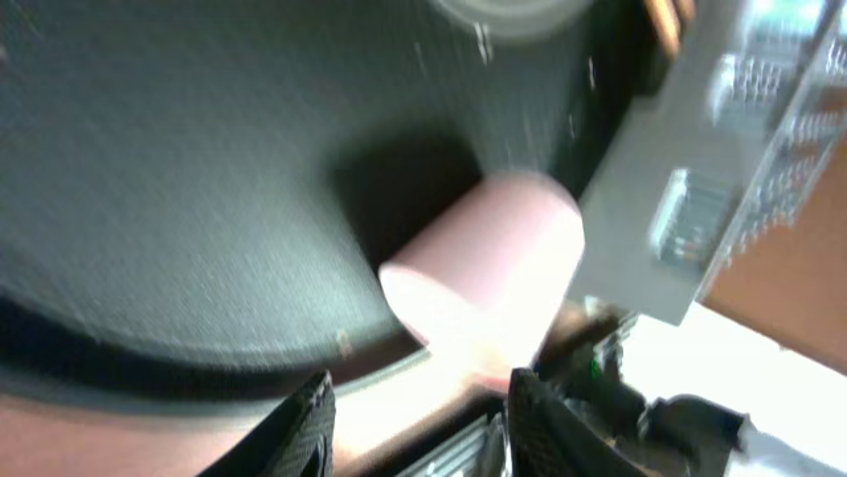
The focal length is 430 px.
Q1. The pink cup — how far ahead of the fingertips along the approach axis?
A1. 8.2 cm

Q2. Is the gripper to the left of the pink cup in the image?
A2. Yes

